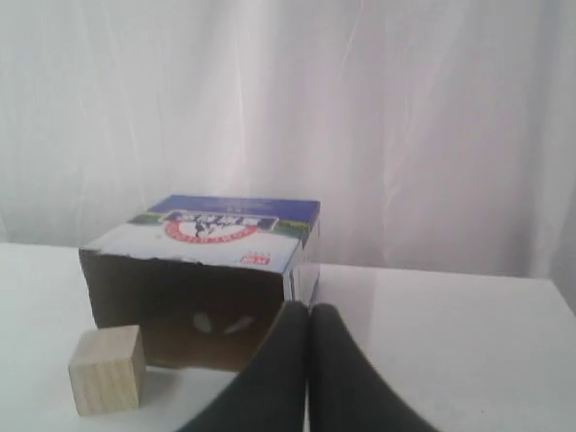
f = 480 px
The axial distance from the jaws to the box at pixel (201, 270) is 36.2 centimeters.
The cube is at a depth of 47.8 centimeters.
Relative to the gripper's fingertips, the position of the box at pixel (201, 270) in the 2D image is higher.
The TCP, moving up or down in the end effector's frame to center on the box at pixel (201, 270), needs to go 16.8 centimeters down.
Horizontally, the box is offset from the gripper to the left.
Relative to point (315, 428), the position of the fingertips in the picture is higher.
